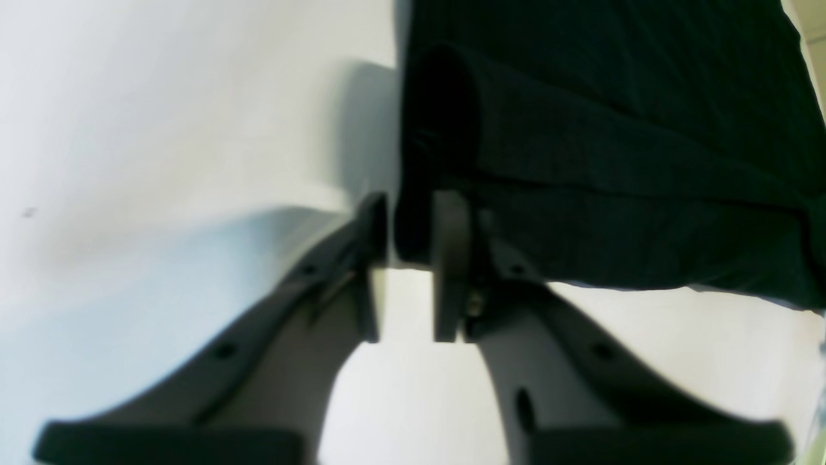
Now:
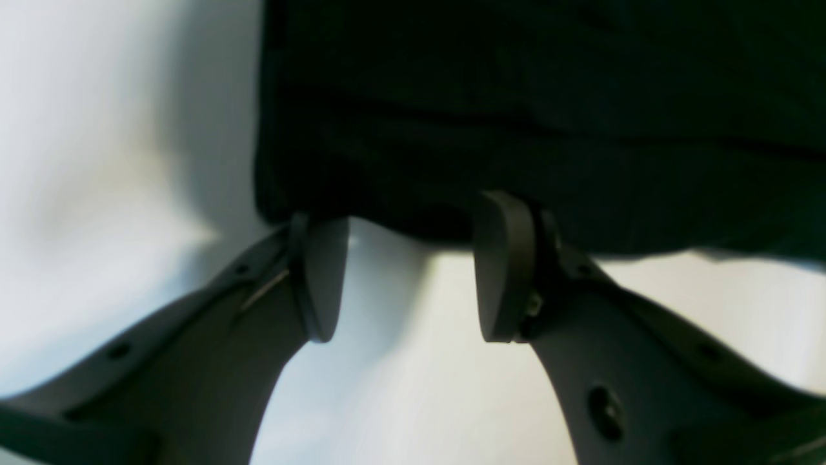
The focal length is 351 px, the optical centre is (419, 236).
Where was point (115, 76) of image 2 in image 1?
[324, 141]
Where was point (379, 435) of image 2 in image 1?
[449, 449]
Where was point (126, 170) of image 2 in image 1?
[319, 209]
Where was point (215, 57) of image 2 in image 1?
[386, 139]
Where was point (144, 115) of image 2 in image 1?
[337, 172]
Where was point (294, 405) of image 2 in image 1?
[396, 412]
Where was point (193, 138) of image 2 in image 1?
[364, 193]
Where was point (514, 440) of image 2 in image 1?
out of view
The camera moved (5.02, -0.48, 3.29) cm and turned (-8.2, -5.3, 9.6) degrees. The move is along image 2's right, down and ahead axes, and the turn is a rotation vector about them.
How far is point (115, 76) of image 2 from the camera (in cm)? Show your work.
Same point in image 1: (324, 141)
Lens distortion: small
Corrected for the turn = (324, 141) rotated by (8.2, 5.3, -9.6) degrees = (335, 103)
Disparity in x = 335 - 115 = 220 px
Pixels from centre = 335 - 419 = -84 px
Depth = (focal length · move right - pixels from centre · move ahead) / disparity = (351 · 5.02 - (-84) · 3.29) / 220 = (1762.02 - (-276.36)) / 220 = 2038.38 / 220 = 9.3 cm
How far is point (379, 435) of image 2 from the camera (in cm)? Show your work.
Same point in image 1: (449, 449)
Lens distortion: small
Corrected for the turn = (449, 449) rotated by (8.2, 5.3, -9.6) degrees = (508, 378)
Disparity in x = 508 - 379 = 129 px
Pixels from centre = 508 - 419 = 89 px
Depth = (focal length · move right - pixels from centre · move ahead) / disparity = (351 · 5.02 - 89 · 3.29) / 129 = (1762.02 - 292.81) / 129 = 1469.21 / 129 = 11.4 cm
